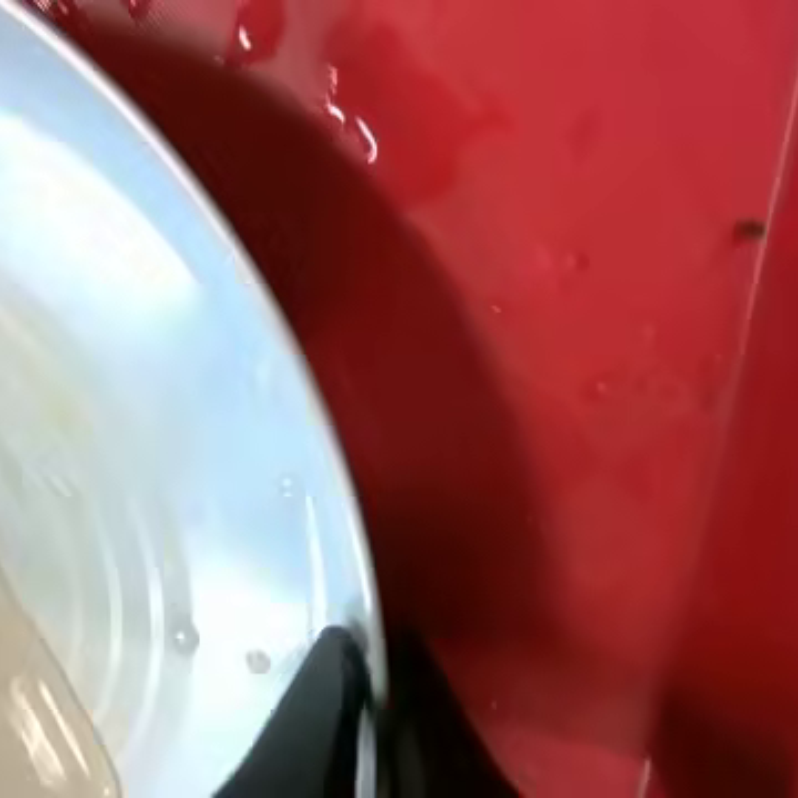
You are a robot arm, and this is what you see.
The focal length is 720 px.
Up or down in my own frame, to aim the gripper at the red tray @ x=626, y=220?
up
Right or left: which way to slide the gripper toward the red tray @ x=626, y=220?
right
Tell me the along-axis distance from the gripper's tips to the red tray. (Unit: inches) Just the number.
0.3
